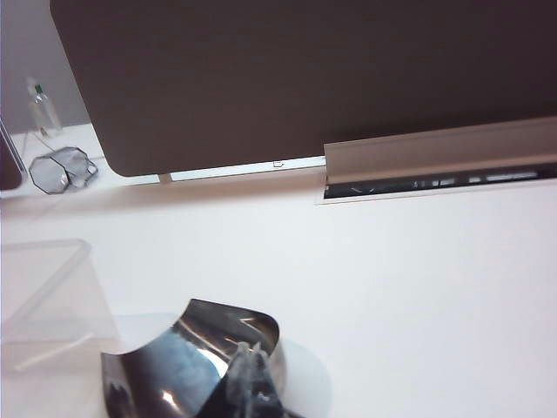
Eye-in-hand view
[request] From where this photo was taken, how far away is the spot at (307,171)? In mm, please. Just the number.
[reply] 700
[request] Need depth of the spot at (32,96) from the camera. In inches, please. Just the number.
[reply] 53.1
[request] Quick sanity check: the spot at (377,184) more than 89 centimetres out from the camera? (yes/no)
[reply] no
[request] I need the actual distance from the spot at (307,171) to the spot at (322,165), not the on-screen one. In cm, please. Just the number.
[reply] 3.3
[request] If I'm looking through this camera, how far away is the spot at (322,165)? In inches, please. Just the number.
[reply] 28.1
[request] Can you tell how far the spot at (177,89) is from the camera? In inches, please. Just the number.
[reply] 25.9
